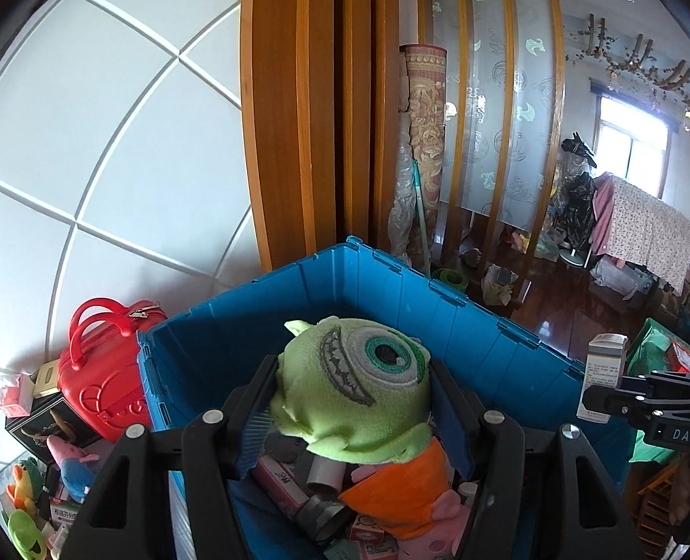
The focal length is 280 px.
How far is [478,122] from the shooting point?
1.020 meters

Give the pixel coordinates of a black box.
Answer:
(50,428)

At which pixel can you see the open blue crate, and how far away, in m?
(470, 310), 0.355 m

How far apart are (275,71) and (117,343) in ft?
2.112

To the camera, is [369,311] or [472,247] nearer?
[369,311]

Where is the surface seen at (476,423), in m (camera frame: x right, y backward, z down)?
(0.040, -0.070, 0.043)

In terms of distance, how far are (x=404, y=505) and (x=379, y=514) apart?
32 millimetres

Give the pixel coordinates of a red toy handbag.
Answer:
(105,369)

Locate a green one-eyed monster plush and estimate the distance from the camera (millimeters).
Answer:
(356,383), 92 millimeters

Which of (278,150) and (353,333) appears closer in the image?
(353,333)

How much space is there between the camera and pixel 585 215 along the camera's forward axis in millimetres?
2237

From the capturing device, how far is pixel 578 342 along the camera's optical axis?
1.604 meters

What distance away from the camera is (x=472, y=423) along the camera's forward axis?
70 mm

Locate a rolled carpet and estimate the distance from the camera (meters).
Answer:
(424,132), 0.926 meters

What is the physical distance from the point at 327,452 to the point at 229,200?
70.9cm

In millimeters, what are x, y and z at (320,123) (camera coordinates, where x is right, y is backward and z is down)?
(-60, -595, -375)

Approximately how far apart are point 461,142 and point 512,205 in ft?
1.211

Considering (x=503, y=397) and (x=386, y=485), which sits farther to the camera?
(x=503, y=397)

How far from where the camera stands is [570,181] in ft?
7.583

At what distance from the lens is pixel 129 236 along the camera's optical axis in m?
0.497

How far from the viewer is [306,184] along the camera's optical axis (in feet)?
2.213

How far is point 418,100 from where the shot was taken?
859mm
